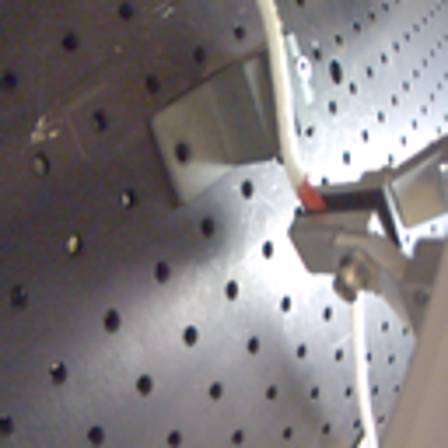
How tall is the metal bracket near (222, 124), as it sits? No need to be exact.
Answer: 30 mm.
